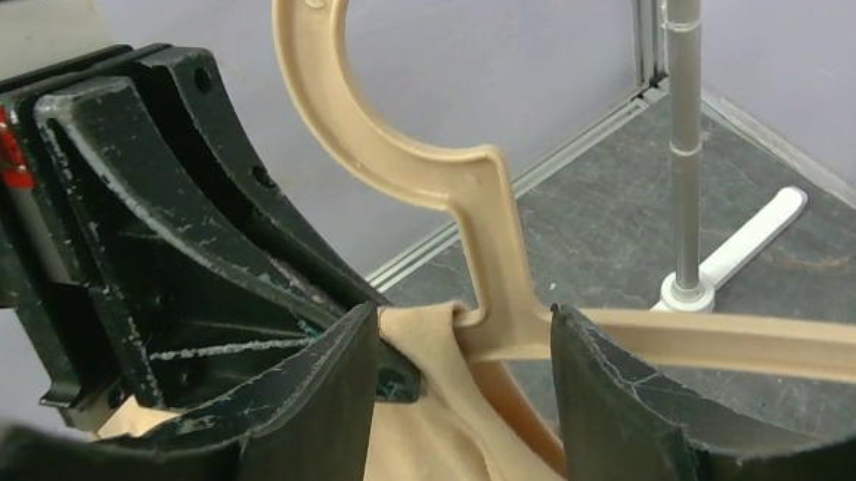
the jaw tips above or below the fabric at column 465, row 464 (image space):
above
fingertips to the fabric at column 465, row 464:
7.7 centimetres
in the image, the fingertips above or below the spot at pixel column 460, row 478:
above
